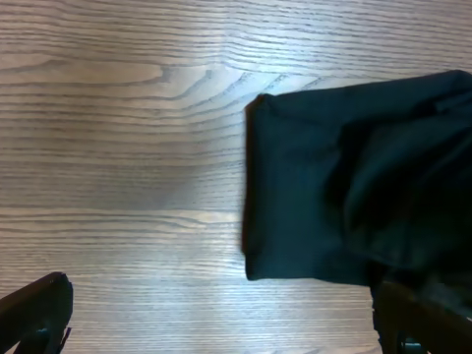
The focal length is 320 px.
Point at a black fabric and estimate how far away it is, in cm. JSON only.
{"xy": [393, 186], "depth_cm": 29.3}
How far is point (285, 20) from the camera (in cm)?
25.5
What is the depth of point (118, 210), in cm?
28.2
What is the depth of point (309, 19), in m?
0.257
